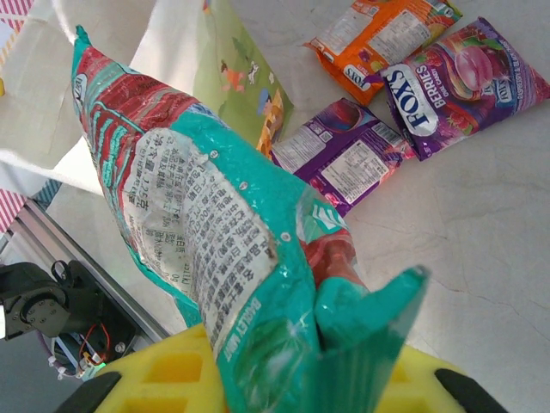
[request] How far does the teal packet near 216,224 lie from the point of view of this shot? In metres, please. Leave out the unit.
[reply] 0.066
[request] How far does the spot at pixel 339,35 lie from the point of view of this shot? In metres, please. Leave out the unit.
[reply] 0.448
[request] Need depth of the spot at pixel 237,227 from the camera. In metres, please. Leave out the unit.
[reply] 0.063
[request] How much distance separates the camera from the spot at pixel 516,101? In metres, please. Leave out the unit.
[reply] 0.341
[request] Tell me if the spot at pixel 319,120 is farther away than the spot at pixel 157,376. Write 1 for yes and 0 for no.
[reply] 1
